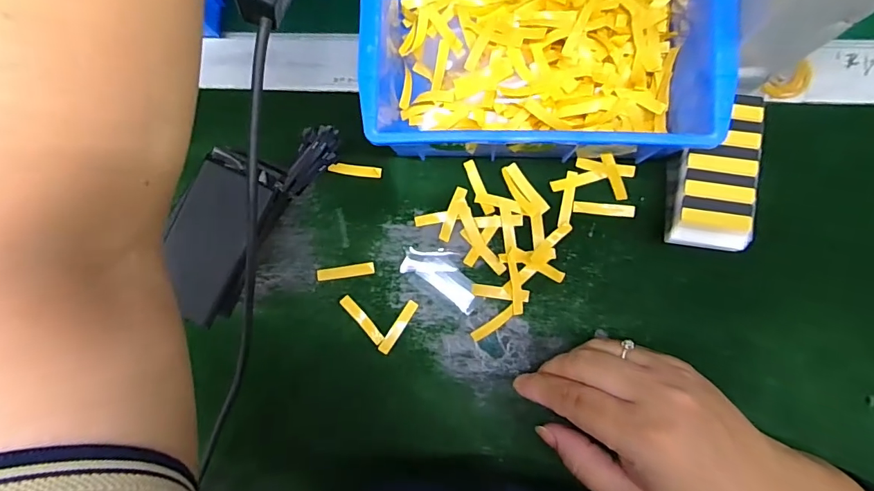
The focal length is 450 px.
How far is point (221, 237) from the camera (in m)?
0.241
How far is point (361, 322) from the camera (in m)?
0.300
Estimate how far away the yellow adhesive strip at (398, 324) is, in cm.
30.2
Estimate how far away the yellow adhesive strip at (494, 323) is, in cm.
29.7
